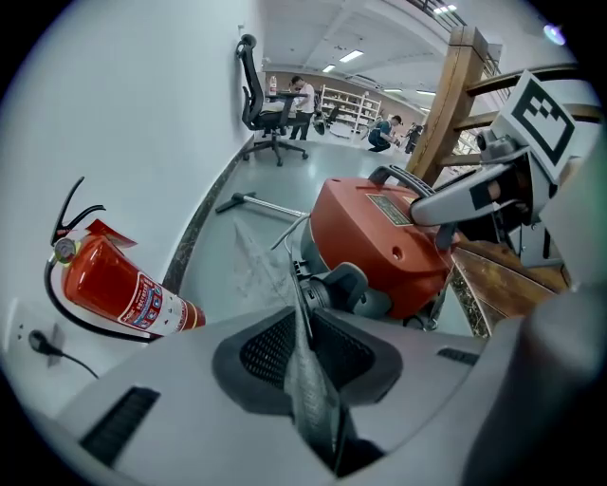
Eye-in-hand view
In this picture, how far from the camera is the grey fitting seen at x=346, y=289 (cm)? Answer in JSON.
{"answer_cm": 12.1}
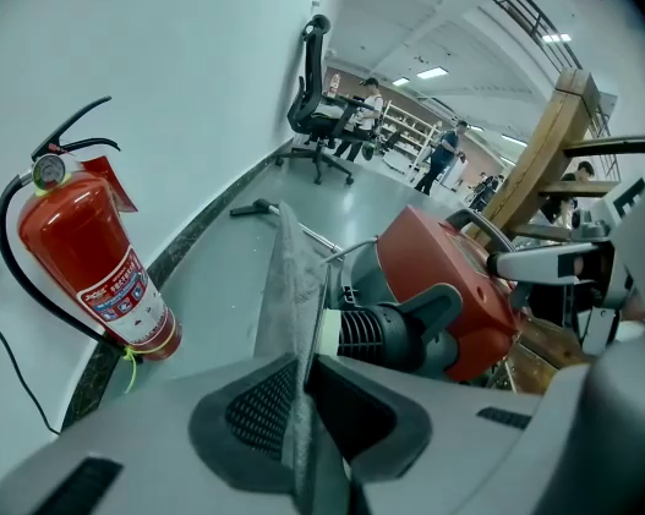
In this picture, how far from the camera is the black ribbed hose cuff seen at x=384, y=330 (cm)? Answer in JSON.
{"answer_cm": 12.3}
